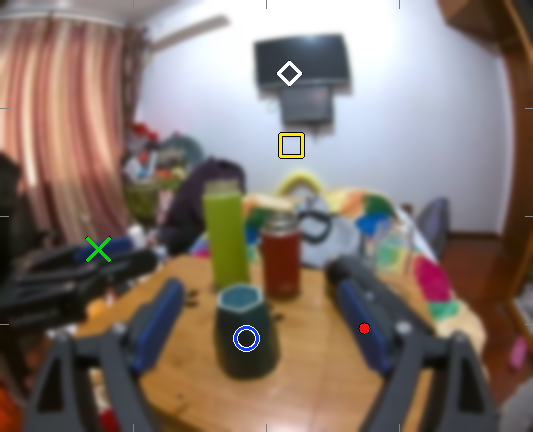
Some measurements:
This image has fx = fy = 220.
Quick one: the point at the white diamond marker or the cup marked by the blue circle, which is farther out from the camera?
The point at the white diamond marker.
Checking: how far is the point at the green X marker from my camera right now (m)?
Roughly 0.15 metres.
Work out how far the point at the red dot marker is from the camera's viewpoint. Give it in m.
Roughly 0.08 metres.
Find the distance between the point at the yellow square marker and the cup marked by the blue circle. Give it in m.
Roughly 1.76 metres.
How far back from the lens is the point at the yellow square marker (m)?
Roughly 1.78 metres.
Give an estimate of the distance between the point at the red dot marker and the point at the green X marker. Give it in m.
Roughly 0.20 metres.
